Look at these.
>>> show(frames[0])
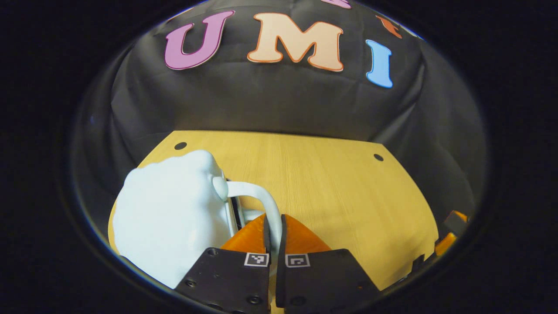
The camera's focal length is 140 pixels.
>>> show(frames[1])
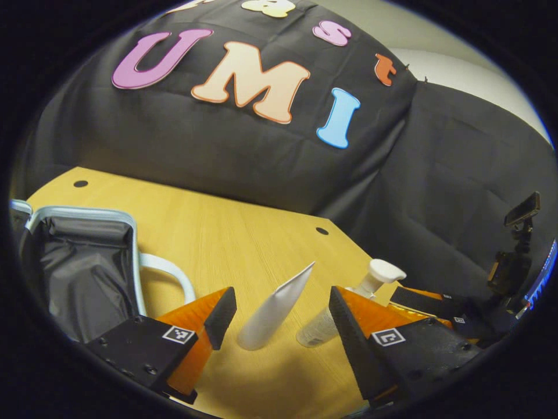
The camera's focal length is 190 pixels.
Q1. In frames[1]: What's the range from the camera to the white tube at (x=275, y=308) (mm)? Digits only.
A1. 140

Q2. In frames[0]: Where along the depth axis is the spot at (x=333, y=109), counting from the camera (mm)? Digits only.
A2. 500

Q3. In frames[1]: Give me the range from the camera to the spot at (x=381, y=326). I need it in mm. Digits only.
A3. 70

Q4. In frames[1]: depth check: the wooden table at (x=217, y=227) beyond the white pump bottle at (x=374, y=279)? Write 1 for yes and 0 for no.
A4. 1

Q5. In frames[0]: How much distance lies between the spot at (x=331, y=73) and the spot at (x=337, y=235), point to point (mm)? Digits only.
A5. 566

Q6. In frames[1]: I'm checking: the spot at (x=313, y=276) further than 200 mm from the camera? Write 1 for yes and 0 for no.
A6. 1

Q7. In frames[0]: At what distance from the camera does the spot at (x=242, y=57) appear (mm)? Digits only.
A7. 328

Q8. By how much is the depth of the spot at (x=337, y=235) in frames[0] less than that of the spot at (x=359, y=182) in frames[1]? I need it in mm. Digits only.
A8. 590

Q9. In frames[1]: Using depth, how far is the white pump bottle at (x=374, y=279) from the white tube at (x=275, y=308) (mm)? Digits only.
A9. 94

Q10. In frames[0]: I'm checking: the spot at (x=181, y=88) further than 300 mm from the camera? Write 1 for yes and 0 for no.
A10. 1

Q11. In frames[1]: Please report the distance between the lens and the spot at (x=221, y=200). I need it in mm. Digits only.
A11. 611

